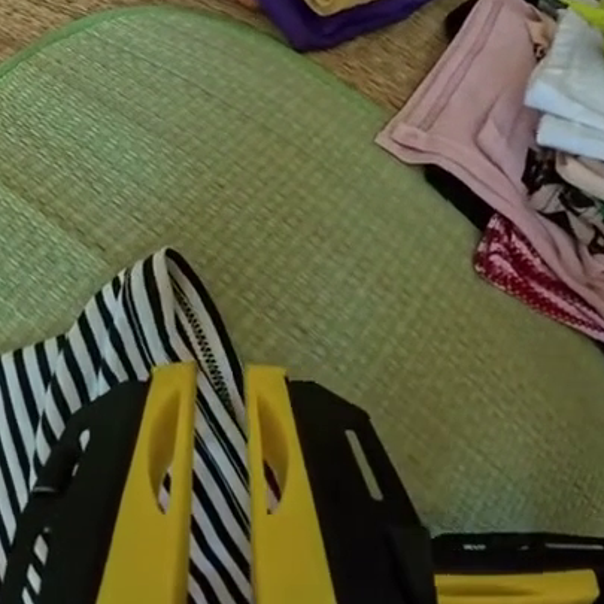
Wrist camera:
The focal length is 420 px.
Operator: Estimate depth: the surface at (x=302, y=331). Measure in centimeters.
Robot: 21.6
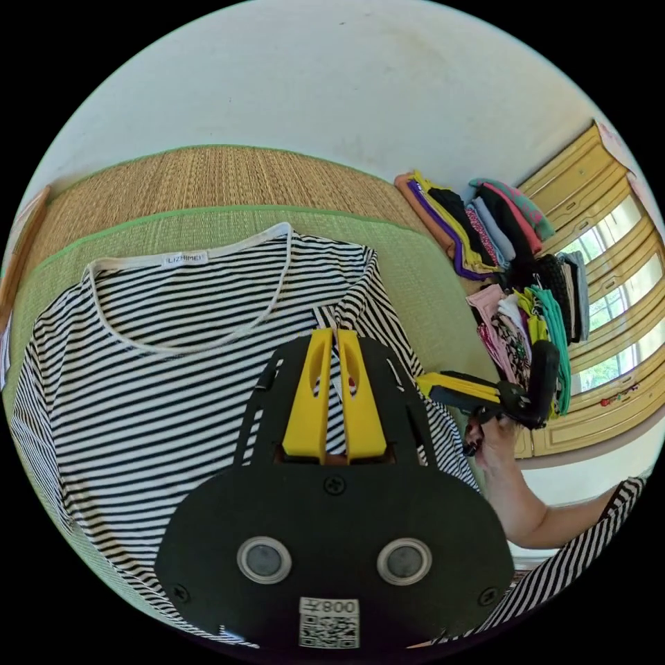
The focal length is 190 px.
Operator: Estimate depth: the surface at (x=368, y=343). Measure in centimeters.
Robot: 10.9
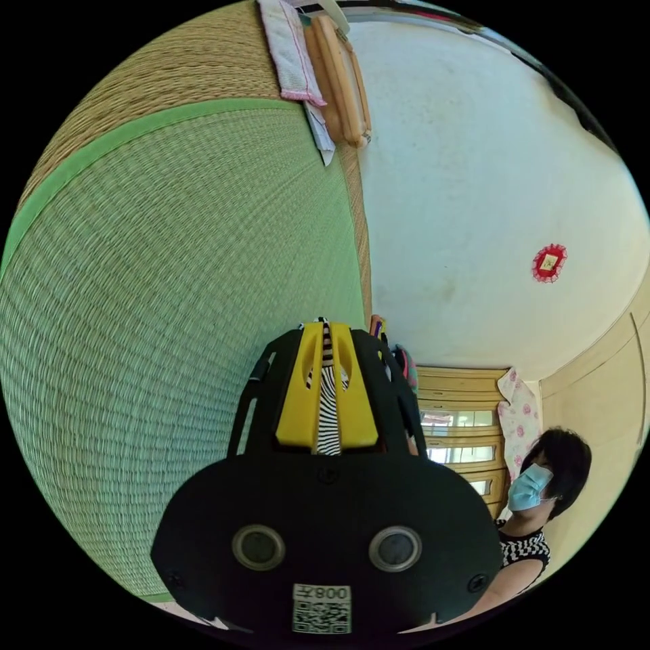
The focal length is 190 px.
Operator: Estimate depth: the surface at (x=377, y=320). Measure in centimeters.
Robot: 131.4
